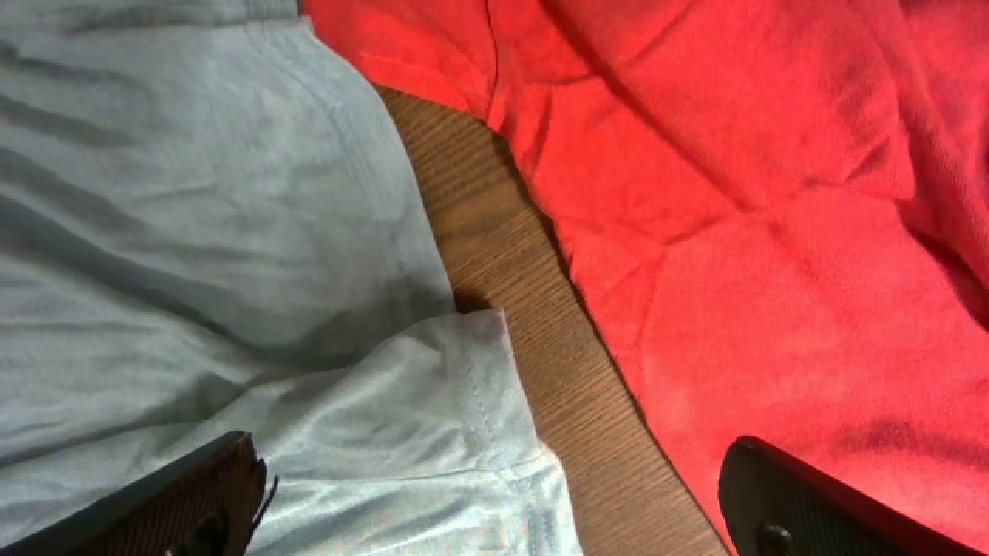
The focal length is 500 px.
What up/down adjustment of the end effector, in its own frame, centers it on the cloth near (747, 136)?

44mm up

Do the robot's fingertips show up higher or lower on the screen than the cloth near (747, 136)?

lower

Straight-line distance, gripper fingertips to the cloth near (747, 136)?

144mm

